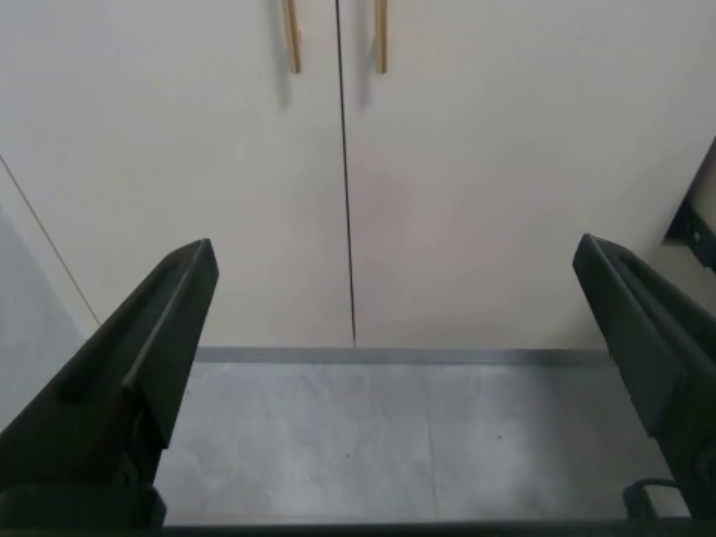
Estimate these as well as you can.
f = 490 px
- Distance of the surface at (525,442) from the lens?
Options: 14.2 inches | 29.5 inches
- 29.5 inches
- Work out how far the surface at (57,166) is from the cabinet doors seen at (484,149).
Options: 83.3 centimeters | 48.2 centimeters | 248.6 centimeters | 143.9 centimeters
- 48.2 centimeters
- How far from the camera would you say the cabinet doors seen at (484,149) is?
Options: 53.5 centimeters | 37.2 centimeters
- 53.5 centimeters
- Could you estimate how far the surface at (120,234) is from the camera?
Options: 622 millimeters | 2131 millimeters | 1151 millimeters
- 622 millimeters
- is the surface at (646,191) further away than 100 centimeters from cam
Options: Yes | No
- No
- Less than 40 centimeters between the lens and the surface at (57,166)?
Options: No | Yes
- No
